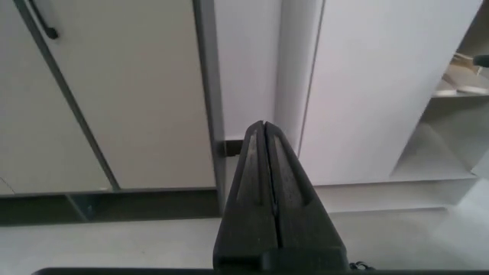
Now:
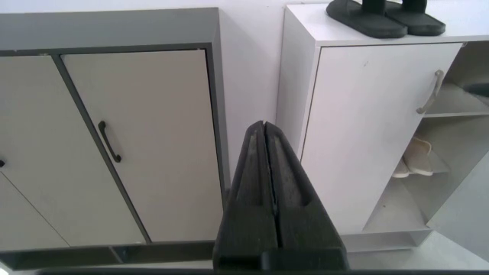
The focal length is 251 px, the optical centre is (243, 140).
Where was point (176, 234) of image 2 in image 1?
[154, 179]
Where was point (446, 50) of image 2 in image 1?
out of view
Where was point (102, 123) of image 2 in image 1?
out of view
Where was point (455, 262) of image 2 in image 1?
out of view
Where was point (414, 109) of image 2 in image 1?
out of view
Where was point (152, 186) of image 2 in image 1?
[113, 93]
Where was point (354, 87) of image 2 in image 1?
out of view
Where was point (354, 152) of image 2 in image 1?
[394, 36]
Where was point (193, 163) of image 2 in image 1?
[167, 50]
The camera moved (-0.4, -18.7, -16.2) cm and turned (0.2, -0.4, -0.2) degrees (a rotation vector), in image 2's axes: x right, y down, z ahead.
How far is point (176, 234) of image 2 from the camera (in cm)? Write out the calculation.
In image 1: (154, 179)
Lens distortion: small
Without the rotation = (154, 179) rotated by (-0.2, 0.4, 0.2) degrees = (156, 179)
Shift in y = 179 - 234 = -55 px
Pixels from centre = 179 - 140 = 39 px
Depth = (focal length * move down - pixels from centre * move ahead) / shift = (251 * (-18.7) - 39 * (-16.2)) / (-55) = (-4693.7 - (-631.8)) / (-55) = -4061.9 / (-55) = 73.9 cm
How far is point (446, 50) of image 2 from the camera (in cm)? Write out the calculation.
In image 1: out of view, so can't triangulate
Depth: about 40.7 cm
